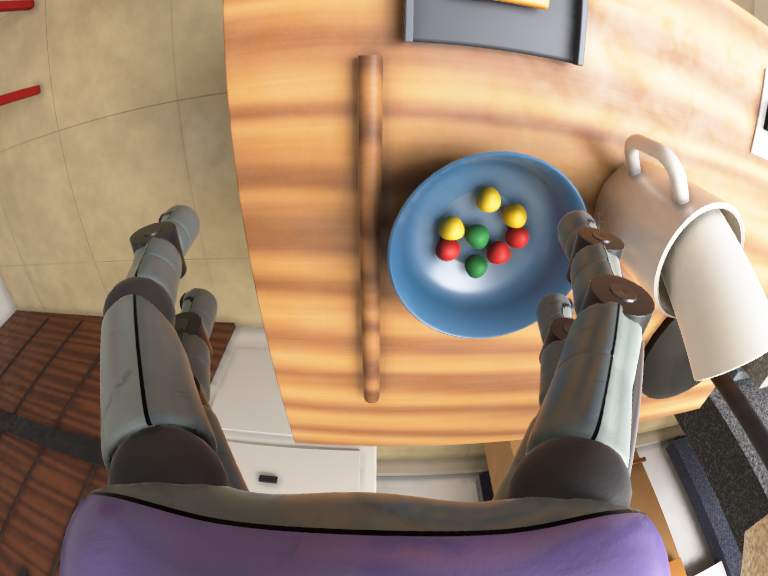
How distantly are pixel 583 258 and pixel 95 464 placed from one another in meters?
1.228

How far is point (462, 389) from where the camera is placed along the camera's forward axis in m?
0.380

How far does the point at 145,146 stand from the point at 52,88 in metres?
0.494

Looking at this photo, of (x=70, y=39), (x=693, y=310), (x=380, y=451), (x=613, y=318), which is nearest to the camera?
(x=613, y=318)

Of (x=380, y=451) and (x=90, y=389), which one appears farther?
(x=380, y=451)

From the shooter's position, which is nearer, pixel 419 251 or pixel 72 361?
pixel 419 251

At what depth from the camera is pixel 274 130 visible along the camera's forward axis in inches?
9.20

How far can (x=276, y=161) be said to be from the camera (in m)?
0.246

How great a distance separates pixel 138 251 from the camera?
3.69 inches

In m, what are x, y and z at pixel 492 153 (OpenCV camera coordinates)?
(0.061, -0.076, 0.195)

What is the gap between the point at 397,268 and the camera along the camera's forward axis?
248mm

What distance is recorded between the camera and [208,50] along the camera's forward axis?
0.818m

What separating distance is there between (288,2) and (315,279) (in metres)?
0.212

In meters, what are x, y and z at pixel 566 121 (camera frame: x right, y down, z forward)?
(0.131, -0.120, 0.228)

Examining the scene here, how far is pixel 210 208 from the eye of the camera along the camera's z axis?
1.094 metres

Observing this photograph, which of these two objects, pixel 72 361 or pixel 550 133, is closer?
pixel 550 133

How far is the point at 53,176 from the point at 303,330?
1.426m

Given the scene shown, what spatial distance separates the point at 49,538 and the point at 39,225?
1219mm

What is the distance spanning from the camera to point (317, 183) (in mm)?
257

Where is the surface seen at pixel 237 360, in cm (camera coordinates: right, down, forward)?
(-50.6, 25.0, 120.2)

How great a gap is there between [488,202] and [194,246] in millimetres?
1182

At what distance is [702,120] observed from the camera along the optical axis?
0.698 ft

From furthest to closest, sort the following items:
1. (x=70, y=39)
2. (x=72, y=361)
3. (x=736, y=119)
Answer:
(x=72, y=361)
(x=70, y=39)
(x=736, y=119)
